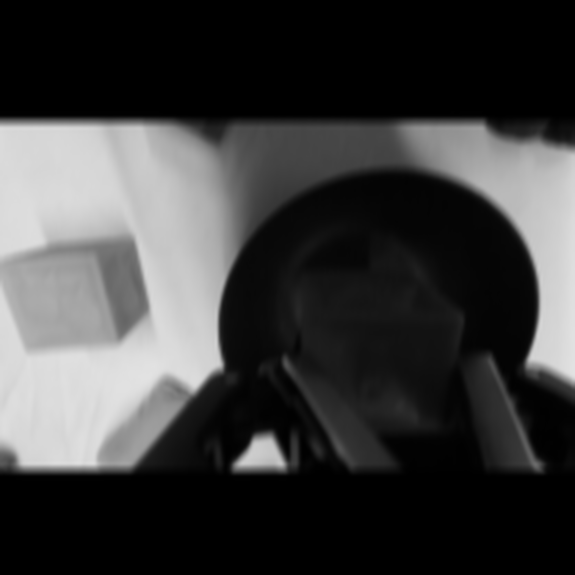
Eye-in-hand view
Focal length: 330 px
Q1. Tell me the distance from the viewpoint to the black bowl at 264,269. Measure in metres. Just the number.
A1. 0.208

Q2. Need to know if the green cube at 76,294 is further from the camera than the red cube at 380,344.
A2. yes

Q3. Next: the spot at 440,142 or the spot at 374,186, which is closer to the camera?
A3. spot at 374,186

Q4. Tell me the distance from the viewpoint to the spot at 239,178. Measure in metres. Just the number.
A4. 0.223

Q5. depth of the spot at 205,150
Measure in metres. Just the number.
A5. 0.219

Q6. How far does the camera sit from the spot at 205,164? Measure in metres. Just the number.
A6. 0.221

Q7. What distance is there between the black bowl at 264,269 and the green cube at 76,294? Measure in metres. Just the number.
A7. 0.108

